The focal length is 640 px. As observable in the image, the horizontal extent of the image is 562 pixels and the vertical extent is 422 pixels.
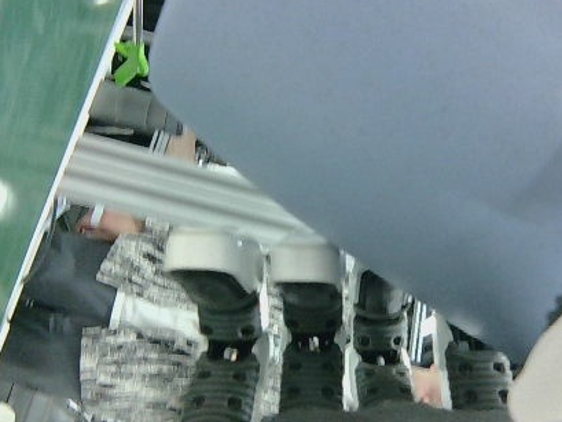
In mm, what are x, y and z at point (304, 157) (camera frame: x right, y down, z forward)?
(5, -11, 129)

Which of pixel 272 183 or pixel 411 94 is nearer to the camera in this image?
pixel 411 94

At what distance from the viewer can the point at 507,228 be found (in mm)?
114

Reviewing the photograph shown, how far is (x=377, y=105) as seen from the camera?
117mm

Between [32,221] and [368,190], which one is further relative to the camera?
[32,221]

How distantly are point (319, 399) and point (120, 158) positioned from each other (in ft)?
1.662

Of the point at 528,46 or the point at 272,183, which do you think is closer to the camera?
the point at 528,46

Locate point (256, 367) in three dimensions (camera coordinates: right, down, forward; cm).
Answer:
(-0.7, 4.3, 17.3)

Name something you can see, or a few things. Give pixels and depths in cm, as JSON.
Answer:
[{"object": "pale blue cup", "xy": [410, 138], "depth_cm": 11.5}]

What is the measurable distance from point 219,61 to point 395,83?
37 mm

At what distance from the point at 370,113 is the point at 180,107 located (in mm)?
49

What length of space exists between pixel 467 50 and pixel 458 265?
41mm

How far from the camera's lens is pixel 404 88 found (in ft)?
0.375

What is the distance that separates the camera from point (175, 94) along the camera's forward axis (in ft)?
0.472

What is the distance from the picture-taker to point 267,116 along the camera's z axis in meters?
0.129

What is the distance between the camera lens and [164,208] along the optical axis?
2.133ft

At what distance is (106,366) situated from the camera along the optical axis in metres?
1.277

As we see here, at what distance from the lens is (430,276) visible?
13.2cm
